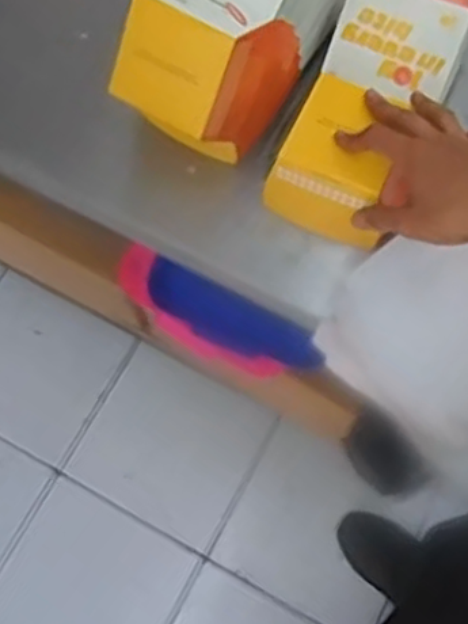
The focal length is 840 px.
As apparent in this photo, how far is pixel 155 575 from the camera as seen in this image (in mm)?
1419

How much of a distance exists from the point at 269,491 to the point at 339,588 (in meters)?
0.203

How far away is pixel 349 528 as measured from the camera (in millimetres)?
1421

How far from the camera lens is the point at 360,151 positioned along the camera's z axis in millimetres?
660

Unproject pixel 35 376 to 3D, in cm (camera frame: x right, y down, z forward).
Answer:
(-36.1, 11.6, 153.2)

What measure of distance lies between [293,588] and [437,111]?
0.987m

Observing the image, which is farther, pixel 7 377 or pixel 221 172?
pixel 7 377

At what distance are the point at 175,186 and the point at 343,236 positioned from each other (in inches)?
6.29

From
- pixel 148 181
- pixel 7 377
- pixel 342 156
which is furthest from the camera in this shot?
pixel 7 377

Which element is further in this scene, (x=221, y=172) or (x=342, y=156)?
(x=221, y=172)

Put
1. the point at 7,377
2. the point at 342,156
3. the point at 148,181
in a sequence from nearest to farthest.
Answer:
the point at 342,156 < the point at 148,181 < the point at 7,377

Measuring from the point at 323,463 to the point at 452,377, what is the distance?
2.945 feet

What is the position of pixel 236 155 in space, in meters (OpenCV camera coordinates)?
(0.003, -0.141, 0.745)

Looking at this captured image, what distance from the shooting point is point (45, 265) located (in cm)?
130.0

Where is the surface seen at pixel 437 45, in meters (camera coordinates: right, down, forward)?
(0.172, -0.225, 0.698)

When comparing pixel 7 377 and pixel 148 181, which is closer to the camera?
pixel 148 181

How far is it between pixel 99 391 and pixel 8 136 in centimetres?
87.8

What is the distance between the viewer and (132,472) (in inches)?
57.24

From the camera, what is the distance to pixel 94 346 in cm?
157.3

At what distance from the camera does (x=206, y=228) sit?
72.7 centimetres

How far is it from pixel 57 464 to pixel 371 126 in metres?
1.005

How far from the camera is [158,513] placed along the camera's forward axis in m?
1.442

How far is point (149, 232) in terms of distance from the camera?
29.18 inches
